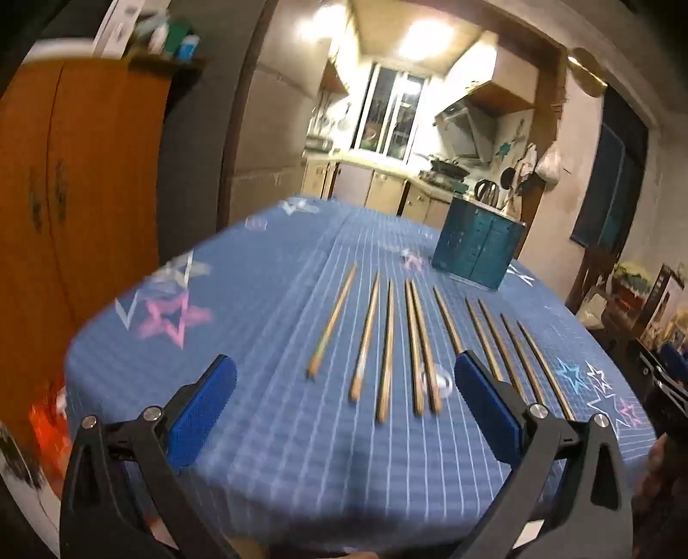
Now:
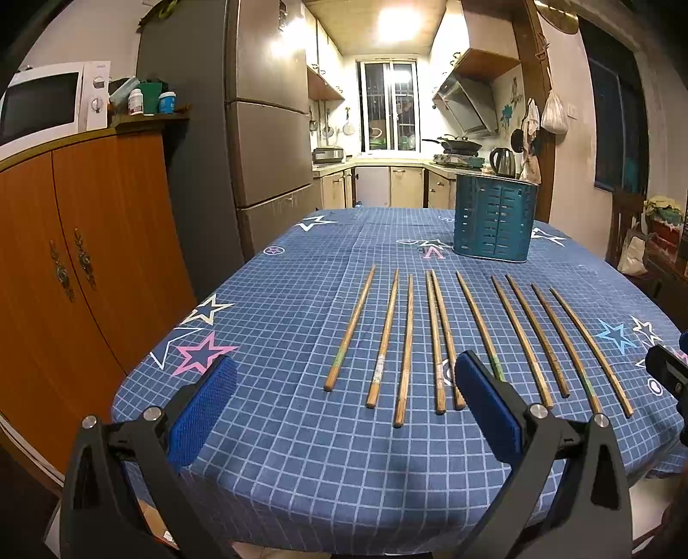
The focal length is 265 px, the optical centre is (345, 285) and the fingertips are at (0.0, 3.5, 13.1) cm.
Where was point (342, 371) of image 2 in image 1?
[324, 360]
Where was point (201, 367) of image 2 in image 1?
[173, 335]
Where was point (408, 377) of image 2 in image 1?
[389, 377]
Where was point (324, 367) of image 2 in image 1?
[305, 353]
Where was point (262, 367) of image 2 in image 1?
[239, 343]
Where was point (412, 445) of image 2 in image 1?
[393, 444]
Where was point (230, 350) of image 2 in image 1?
[205, 319]
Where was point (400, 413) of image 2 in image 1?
[382, 410]
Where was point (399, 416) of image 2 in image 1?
[382, 412]
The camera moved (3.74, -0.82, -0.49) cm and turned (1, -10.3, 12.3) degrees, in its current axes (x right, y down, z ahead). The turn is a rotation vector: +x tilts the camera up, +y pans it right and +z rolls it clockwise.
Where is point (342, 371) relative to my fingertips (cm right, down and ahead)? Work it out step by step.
Same point in image 1: (324, 360)
Lens distortion: small
Corrected for the turn = (324, 360) rotated by (-1, 10.3, -12.3) degrees = (389, 363)
Disparity in x = 389 - 342 = 47 px
Pixels from centre = 389 - 345 = 44 px
Depth = (focal length * move right - pixels from centre * move ahead) / disparity = (265 * 3.74 - 44 * (-0.49)) / 47 = (991.1 - (-21.56)) / 47 = 1012.66 / 47 = 21.5 cm
Right of the camera ≈ -0.2 cm
Down from the camera ≈ 7.3 cm
Offset = (right, down, depth) - fingertips = (-0.2, 7.3, 21.5) - (0.0, 3.5, 13.1) = (-0.2, 3.8, 8.4) cm
Between the fingers? no
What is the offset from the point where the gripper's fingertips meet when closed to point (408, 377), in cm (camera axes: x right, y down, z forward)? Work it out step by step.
Same point in image 1: (389, 377)
Lens distortion: small
Corrected for the turn = (389, 377) rotated by (-1, 10.3, -12.3) degrees = (461, 370)
Disparity in x = 461 - 408 = 53 px
Pixels from centre = 461 - 345 = 116 px
Depth = (focal length * move right - pixels from centre * move ahead) / disparity = (265 * 3.74 - 116 * (-0.49)) / 53 = (991.1 - (-56.84)) / 53 = 1047.94 / 53 = 19.8 cm
Right of the camera ≈ 5.0 cm
Down from the camera ≈ 7.3 cm
Offset = (right, down, depth) - fingertips = (5.0, 7.3, 19.8) - (0.0, 3.5, 13.1) = (5.0, 3.8, 6.7) cm
Between the fingers? no
